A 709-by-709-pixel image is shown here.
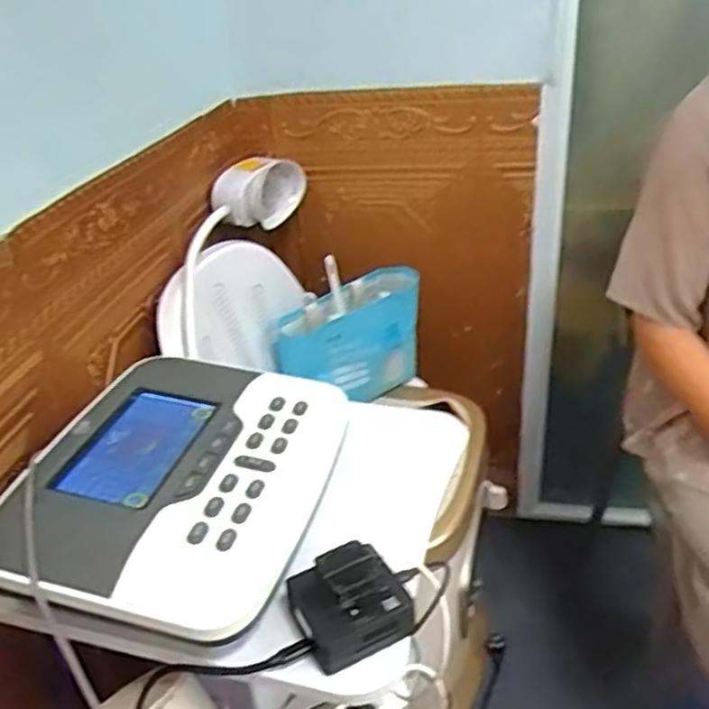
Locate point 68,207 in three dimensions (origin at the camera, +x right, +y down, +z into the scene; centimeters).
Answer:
(-32.8, -16.8, 82.1)

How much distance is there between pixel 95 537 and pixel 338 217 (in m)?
0.92

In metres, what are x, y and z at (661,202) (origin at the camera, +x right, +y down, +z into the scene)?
(0.379, -0.187, 0.883)

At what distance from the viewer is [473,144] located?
1.23 meters

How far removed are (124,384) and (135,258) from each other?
30.9 cm

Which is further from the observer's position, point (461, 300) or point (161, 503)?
point (461, 300)

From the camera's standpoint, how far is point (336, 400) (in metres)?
0.74

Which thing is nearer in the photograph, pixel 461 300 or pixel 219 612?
pixel 219 612

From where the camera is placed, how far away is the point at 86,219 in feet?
2.83

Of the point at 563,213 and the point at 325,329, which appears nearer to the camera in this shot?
the point at 325,329

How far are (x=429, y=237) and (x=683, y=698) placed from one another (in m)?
0.89

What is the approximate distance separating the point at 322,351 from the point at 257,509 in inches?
24.12

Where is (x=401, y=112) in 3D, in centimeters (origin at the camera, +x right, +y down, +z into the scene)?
(8.1, -41.6, 123.1)

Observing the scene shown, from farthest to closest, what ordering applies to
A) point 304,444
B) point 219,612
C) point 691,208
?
point 691,208 > point 304,444 > point 219,612

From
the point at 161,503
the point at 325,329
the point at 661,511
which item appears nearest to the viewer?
the point at 161,503

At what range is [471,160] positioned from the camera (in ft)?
4.09

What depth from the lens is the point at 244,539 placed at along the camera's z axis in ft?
1.81

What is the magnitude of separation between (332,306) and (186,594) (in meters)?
0.74

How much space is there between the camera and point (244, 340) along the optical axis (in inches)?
43.96

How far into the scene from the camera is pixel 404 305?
3.980ft

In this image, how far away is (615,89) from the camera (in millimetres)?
1239

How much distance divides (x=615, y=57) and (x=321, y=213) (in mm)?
577

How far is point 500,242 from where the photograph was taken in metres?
1.30
